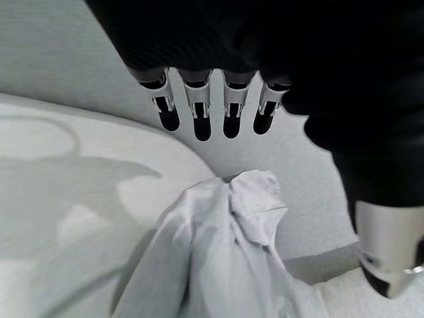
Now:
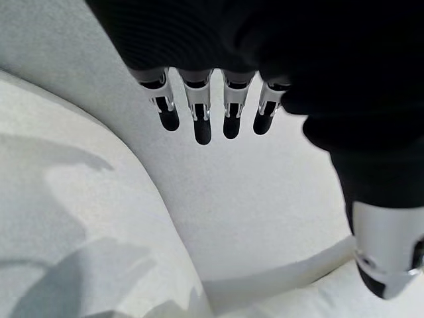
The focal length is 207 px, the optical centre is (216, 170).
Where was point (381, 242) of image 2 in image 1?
on the gripper
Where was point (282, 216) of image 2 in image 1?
hidden
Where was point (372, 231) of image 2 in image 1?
on the gripper
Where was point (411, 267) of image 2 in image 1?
on the gripper
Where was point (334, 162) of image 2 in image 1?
on the gripper
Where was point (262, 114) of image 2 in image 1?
on the gripper
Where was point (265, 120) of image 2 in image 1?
on the gripper
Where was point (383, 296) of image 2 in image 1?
on the gripper
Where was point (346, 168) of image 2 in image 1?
on the gripper
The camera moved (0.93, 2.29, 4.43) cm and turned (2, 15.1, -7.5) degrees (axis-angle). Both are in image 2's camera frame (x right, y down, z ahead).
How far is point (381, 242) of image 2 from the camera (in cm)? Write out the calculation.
Match in image 1: it moves with the camera, so can't triangulate
Estimated depth ≈ 8.0 cm
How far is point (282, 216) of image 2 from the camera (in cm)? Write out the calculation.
Match in image 1: hidden, so can't triangulate
Estimated depth ≈ 43.9 cm
